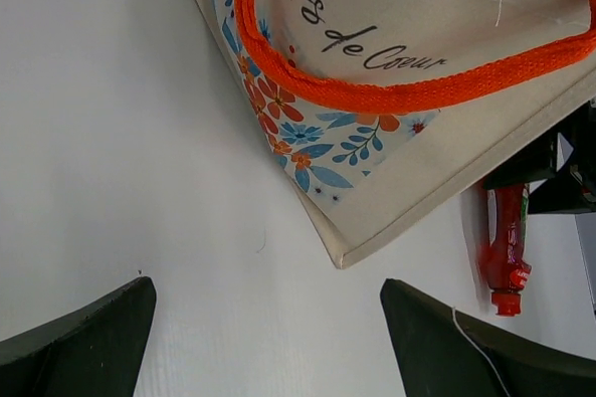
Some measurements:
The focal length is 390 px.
<question>For the next grasp on the canvas bag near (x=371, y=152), shift left or shift right?</question>
<answer>Right</answer>
<question>how far forward along the gripper's axis is the canvas bag relative to the finger tips</question>
<answer>6.4 inches</answer>
<question>Does the TCP fall short of the red plastic squeeze bottle after 11 inches along its heading? (Y/N)</question>
<answer>N</answer>
